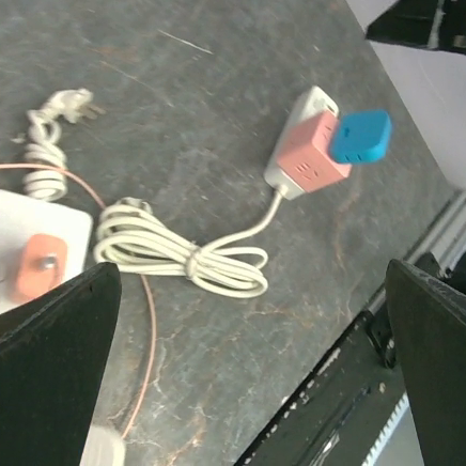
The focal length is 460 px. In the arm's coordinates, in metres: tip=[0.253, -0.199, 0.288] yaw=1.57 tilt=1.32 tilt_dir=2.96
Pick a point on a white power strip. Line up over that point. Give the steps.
White power strip: pixel (17, 217)
Where the gripper would land: (50, 342)
Offset right in the picture ≈ -0.043 m
Offset up in the picture ≈ 0.086 m
Picture right, in the arm's axes = (cos(yaw), sin(yaw)) = (cos(1.57), sin(1.57)) = (0.001, 1.000)
Picture up, in the arm's axes = (-sin(yaw), cos(yaw)) = (-1.000, 0.001)
Move = offset right * picture right + offset up * picture up = -0.043 * (0.001, 1.000) + 0.086 * (-1.000, 0.001) = (-0.086, -0.043) m
New position = tip + move = (0.253, -0.199) + (-0.086, -0.043) = (0.167, -0.242) m
Distance to move = sqrt((-0.086)^2 + (-0.043)^2) = 0.096 m
Lined up to begin with (within 0.02 m)? 0.096 >= 0.02, so no
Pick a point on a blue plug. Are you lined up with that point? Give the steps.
Blue plug: pixel (360, 140)
Where the gripper would land: (50, 342)
Offset right in the picture ≈ 0.242 m
Offset up in the picture ≈ 0.201 m
Picture right, in the arm's axes = (cos(yaw), sin(yaw)) = (cos(1.57), sin(1.57)) = (0.001, 1.000)
Picture up, in the arm's axes = (-sin(yaw), cos(yaw)) = (-1.000, 0.001)
Move = offset right * picture right + offset up * picture up = 0.242 * (0.001, 1.000) + 0.201 * (-1.000, 0.001) = (-0.201, 0.242) m
New position = tip + move = (0.253, -0.199) + (-0.201, 0.242) = (0.052, 0.043) m
Distance to move = sqrt((-0.201)^2 + 0.242^2) = 0.315 m
Lined up (within 0.02 m)? 0.315 >= 0.02, so no
